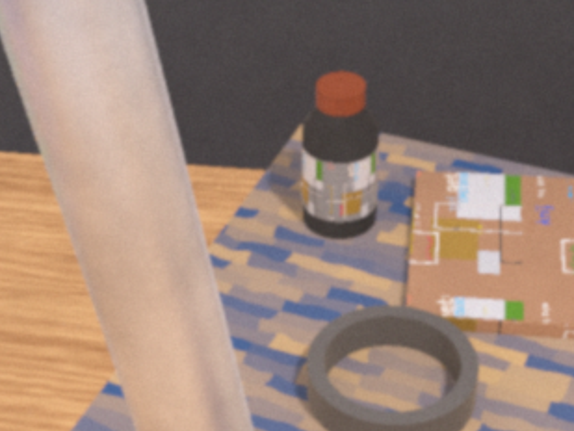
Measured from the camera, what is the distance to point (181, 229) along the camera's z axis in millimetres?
422

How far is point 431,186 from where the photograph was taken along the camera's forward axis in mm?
871

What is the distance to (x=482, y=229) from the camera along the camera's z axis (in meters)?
0.835

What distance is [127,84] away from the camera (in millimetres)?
382

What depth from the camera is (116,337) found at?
17.48 inches

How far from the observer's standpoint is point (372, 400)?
73.3cm

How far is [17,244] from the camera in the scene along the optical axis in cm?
85.2

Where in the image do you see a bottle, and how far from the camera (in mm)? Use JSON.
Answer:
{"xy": [340, 160], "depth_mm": 808}

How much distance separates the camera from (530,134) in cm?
124.1
